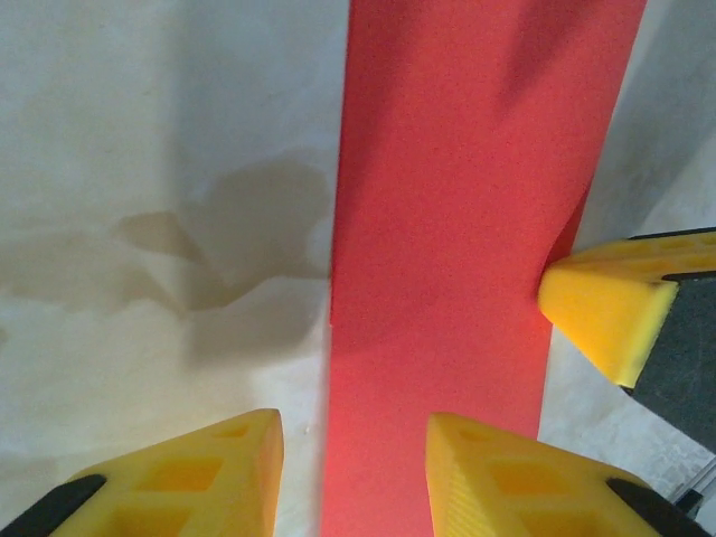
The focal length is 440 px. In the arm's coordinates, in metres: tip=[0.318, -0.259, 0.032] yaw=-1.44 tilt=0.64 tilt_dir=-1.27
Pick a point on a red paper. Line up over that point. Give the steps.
Red paper: at (481, 101)
Spot straight below the gripper: (312, 393)
Error right in the image: about 0.048 m
Error up in the image: about 0.066 m
Image right, in the arm's axes = (cos(yaw), sin(yaw)) = (cos(-1.44), sin(-1.44)) = (0.130, -0.991)
Image up, in the arm's axes = (-sin(yaw), cos(yaw)) = (0.991, 0.130)
Move = error right * image right + error up * image up = 0.048 * (0.130, -0.991) + 0.066 * (0.991, 0.130) = (0.072, -0.039) m
Goal = tip + move = (0.318, -0.259) + (0.072, -0.039) = (0.390, -0.298) m
Distance to move = sqrt(0.072^2 + (-0.039)^2) = 0.082 m
Already lined up (within 0.02 m)? 0.082 >= 0.02, so no
